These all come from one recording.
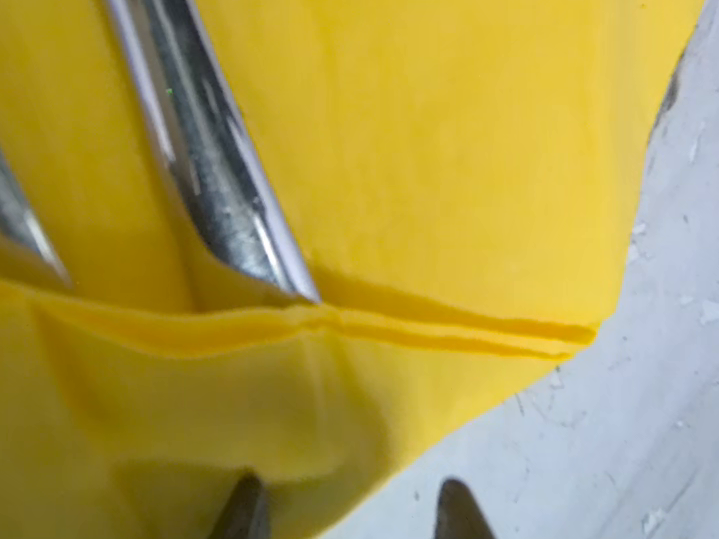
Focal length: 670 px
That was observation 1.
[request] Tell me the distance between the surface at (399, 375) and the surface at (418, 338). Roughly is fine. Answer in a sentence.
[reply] The actual distance between the surface at (399, 375) and the surface at (418, 338) is close to 6 mm.
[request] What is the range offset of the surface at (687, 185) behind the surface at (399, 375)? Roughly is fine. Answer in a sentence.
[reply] From the viewpoint, the surface at (687, 185) is farther than the surface at (399, 375) by approximately 35 mm.
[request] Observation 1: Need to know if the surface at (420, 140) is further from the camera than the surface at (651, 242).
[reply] nope
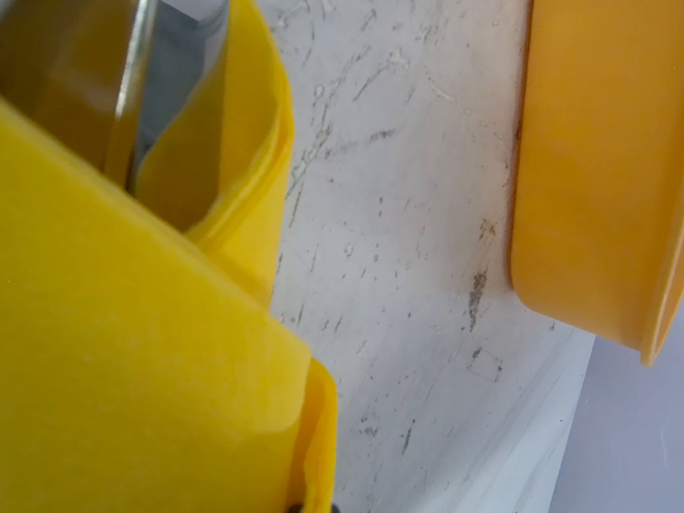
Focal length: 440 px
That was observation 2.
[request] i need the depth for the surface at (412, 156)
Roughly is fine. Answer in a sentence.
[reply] The surface at (412, 156) appears at a camera distance of 144 mm.
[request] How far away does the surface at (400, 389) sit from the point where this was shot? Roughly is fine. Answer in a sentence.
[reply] The surface at (400, 389) appears at a camera distance of 170 mm.
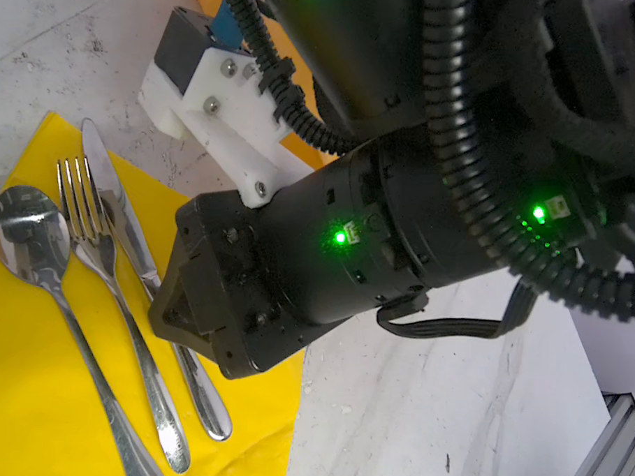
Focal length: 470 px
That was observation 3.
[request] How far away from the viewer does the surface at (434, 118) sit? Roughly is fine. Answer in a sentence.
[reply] From the look of it, the surface at (434, 118) is 121 mm from the camera.
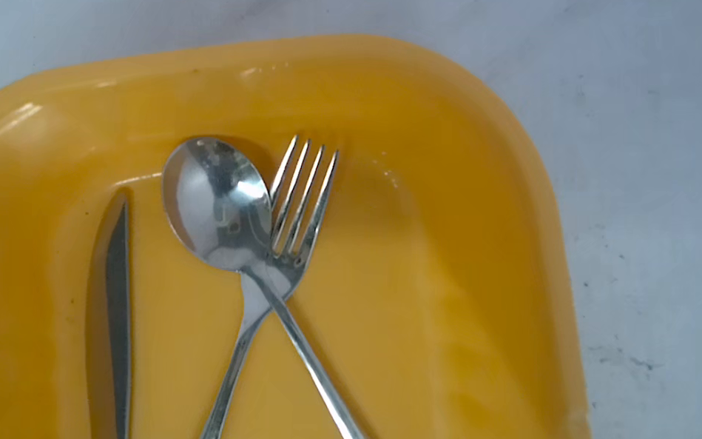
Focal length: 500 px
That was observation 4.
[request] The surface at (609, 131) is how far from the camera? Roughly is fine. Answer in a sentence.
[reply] The distance from the camera to the surface at (609, 131) comes out to 207 mm.
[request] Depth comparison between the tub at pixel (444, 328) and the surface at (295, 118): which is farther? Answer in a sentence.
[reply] Ranking the tub at pixel (444, 328) and the surface at (295, 118) by depth, the farther comes out as the tub at pixel (444, 328).
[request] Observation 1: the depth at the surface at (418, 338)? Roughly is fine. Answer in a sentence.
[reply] The scene depth at the surface at (418, 338) is 107 mm.
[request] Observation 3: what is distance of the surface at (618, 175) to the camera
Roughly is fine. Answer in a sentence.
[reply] The scene depth at the surface at (618, 175) is 111 mm.
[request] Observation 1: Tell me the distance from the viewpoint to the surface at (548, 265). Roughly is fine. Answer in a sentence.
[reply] The surface at (548, 265) is at a depth of 118 mm.
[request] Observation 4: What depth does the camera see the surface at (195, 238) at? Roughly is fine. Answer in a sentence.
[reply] From the look of it, the surface at (195, 238) is 161 mm from the camera.
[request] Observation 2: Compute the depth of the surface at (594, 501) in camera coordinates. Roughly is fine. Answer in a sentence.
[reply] From the look of it, the surface at (594, 501) is 538 mm from the camera.
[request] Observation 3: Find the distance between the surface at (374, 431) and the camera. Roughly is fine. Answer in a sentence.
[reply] The distance from the camera to the surface at (374, 431) comes out to 339 mm.
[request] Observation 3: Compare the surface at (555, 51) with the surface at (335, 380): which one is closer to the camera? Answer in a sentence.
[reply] Of the surface at (555, 51) and the surface at (335, 380), nearest the camera position is the surface at (555, 51).
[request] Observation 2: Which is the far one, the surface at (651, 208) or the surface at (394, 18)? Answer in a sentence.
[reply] Between the surface at (651, 208) and the surface at (394, 18), the greater distance from the camera belongs to the surface at (651, 208).
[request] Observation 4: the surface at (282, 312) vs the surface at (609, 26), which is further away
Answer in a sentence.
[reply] Between the surface at (282, 312) and the surface at (609, 26), the more distant from the lens is the surface at (609, 26).
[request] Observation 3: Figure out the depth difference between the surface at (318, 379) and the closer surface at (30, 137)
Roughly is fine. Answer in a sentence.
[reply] The extra depth of the surface at (318, 379) over the surface at (30, 137) is 77 mm.
